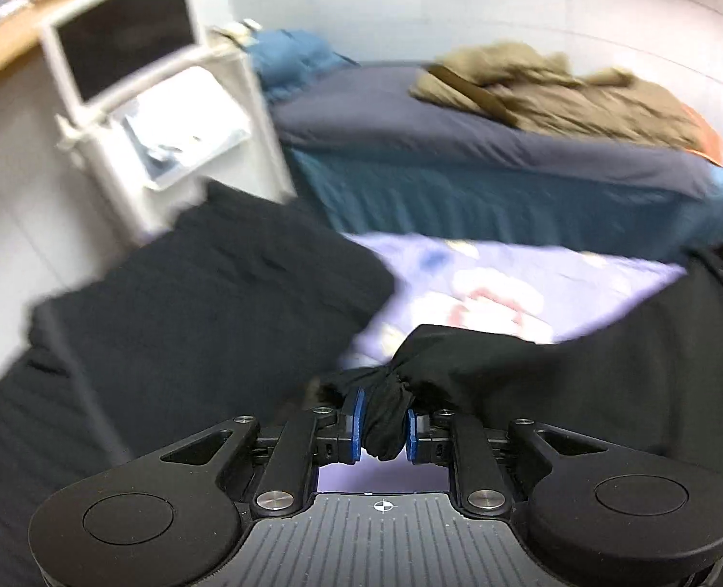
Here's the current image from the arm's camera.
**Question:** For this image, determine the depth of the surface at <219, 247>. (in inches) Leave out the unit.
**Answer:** 12.4

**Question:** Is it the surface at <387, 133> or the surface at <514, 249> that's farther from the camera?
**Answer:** surface at <387, 133>

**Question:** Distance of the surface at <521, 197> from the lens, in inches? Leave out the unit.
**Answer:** 32.2

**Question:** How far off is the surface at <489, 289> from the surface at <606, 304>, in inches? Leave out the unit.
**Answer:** 6.7

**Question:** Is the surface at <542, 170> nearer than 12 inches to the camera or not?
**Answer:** No

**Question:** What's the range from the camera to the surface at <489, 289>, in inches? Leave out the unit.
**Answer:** 17.5

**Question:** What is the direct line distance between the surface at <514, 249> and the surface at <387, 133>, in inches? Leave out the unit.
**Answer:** 22.7

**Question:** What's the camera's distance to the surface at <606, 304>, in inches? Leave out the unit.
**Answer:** 15.6

